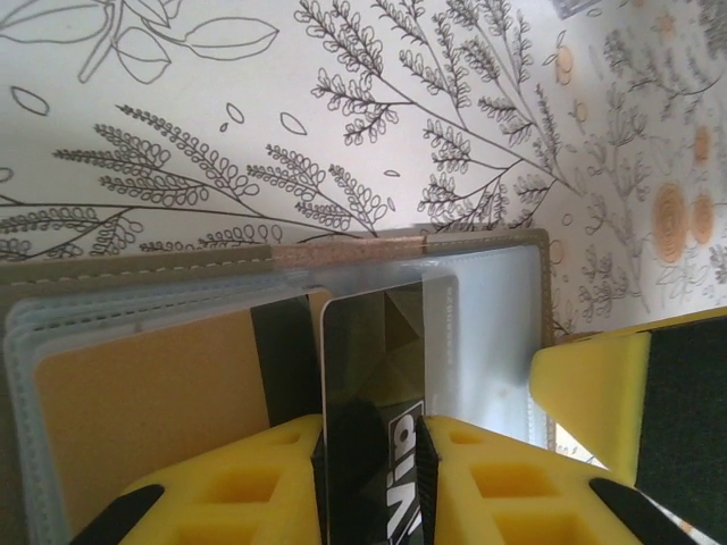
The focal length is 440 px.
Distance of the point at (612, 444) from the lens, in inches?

4.2 in

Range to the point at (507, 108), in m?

0.142 m

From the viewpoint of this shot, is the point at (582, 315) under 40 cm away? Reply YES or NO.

YES

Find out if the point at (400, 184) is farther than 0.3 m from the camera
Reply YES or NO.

NO

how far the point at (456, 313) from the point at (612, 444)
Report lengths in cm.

5.0 cm

